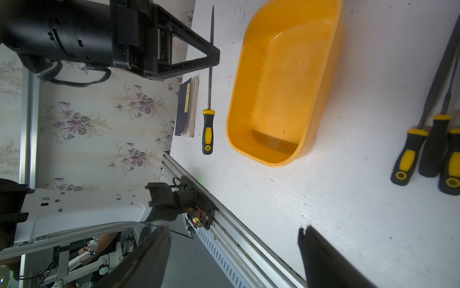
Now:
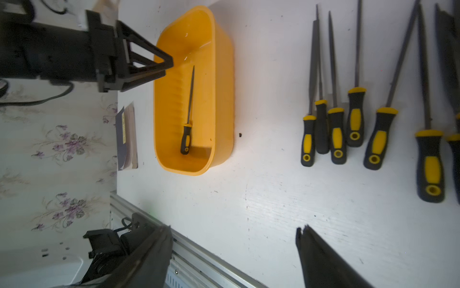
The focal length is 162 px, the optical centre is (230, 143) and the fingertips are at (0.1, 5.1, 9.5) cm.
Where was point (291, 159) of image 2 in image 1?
[377, 171]
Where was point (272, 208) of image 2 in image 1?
[336, 214]
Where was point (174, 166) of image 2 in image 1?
[243, 148]
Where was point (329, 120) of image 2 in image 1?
[449, 141]
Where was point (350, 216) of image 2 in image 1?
[444, 254]
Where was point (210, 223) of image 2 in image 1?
[257, 206]
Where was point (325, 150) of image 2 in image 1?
[432, 173]
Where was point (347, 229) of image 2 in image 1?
[434, 266]
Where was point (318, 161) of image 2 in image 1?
[415, 182]
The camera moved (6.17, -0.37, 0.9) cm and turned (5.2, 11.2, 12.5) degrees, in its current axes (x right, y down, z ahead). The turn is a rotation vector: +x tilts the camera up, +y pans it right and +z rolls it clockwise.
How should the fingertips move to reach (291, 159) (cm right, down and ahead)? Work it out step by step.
Same point in image 1: (377, 171)
Lens distortion: small
With the camera's turn undone = (377, 171) rotated by (-5.2, -11.2, -12.5) degrees = (332, 156)
Parallax in x = 332 - 291 = 41 px
Pixels from centre = 332 - 230 = 102 px
Depth = (focal length · move right - pixels from centre · move ahead) / parallax = (162 · 6.17 - 102 · 0.9) / 41 = (999.54 - 91.8) / 41 = 907.74 / 41 = 22.1 cm
Right of the camera ≈ 8.4 cm
Down from the camera ≈ 2.0 cm
Offset = (right, down, depth) - fingertips = (8.4, 2.0, 22.1) - (0.1, 5.1, 9.5) = (8.3, -3.1, 12.6) cm
If I closed now, would that point be between the fingertips? no
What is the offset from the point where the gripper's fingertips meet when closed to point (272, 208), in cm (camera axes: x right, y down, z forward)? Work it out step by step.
Same point in image 1: (336, 214)
Lens distortion: small
With the camera's turn undone = (336, 214) rotated by (-5.2, -11.2, -12.5) degrees = (311, 203)
Parallax in x = 311 - 272 = 39 px
Pixels from centre = 311 - 230 = 81 px
Depth = (focal length · move right - pixels from centre · move ahead) / parallax = (162 · 6.17 - 81 · 0.9) / 39 = (999.54 - 72.9) / 39 = 926.64 / 39 = 23.8 cm
Right of the camera ≈ 6.3 cm
Down from the camera ≈ 9.0 cm
Offset = (right, down, depth) - fingertips = (6.3, 9.0, 23.8) - (0.1, 5.1, 9.5) = (6.2, 3.9, 14.3) cm
If I closed now, would that point be between the fingertips? no
